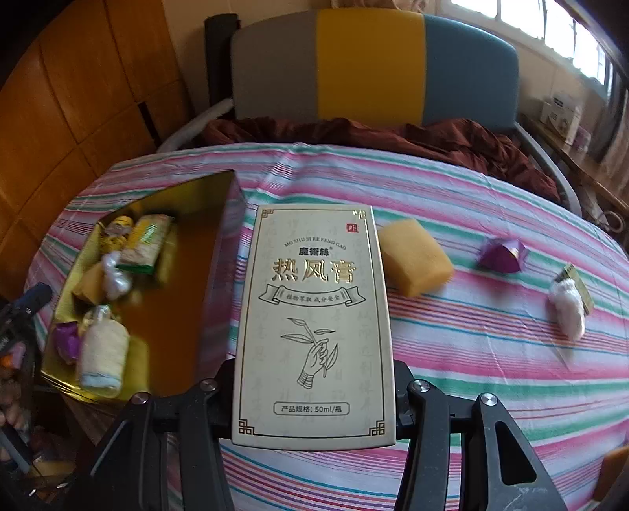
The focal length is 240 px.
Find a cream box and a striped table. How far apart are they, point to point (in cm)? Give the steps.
Cream box: at (315, 326), depth ≈ 7.8 cm
Striped table: at (472, 346), depth ≈ 17.8 cm
Difference in the image plane ≈ 15.0 cm
Depth difference = 17.8 − 7.8 = 10.0 cm
Distance = √(difference in the image plane² + depth difference²) = √(15.0² + 10.0²) = 18.0 cm
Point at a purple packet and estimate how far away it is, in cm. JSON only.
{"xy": [501, 256], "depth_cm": 19.8}
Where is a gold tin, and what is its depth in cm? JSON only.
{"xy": [220, 275], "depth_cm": 19.1}
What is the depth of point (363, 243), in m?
0.092
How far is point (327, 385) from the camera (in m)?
0.069
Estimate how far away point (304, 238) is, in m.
0.092
